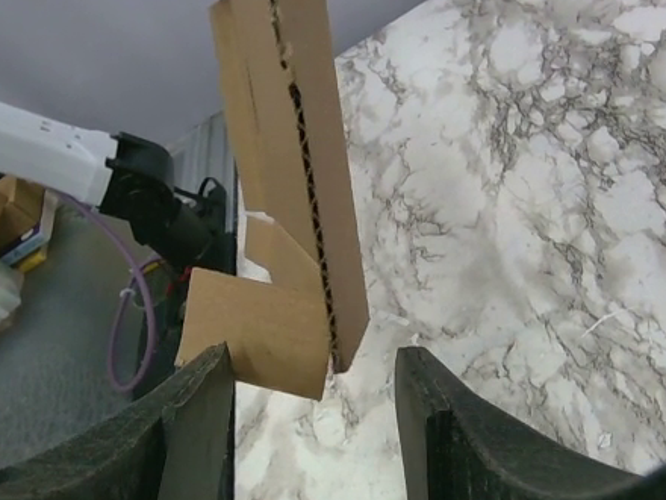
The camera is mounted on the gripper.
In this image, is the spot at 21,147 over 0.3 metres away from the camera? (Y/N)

Y

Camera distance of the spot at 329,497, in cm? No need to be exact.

42 centimetres

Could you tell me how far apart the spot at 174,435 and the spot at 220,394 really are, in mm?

33 millimetres

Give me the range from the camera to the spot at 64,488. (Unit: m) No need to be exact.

0.06 metres

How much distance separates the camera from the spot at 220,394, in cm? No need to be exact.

12 centimetres

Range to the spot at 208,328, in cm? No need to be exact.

15 centimetres

